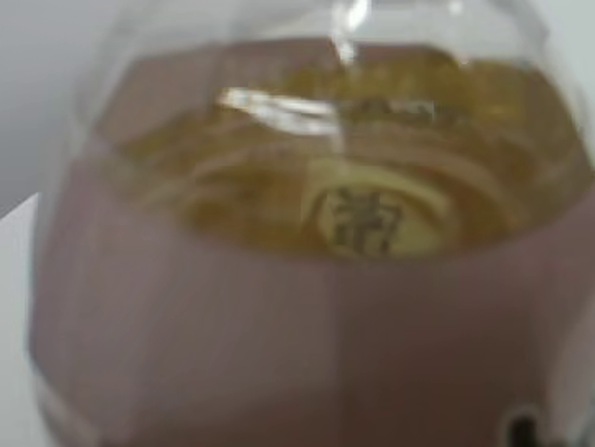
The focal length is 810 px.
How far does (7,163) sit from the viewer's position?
0.56 m

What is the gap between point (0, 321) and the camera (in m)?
0.38

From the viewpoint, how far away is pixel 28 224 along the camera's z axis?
1.455ft

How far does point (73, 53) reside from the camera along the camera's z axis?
579 millimetres

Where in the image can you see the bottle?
(334, 395)
